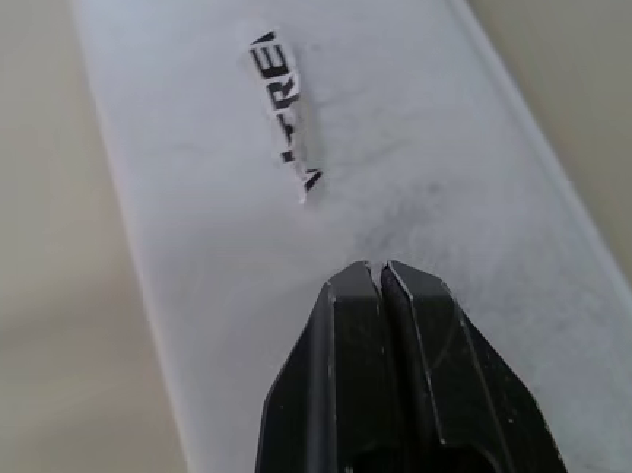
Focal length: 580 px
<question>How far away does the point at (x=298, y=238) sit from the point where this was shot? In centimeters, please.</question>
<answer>11.4 cm, roughly.</answer>
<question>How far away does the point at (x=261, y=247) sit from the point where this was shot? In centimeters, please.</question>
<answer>11.5 cm, roughly.</answer>
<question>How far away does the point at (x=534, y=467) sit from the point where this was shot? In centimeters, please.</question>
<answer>5.9 cm, roughly.</answer>
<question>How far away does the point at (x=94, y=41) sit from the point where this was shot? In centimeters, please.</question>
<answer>14.9 cm, roughly.</answer>
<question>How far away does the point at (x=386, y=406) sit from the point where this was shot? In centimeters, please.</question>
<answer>6.3 cm, roughly.</answer>
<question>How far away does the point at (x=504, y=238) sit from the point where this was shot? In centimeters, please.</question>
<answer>10.6 cm, roughly.</answer>
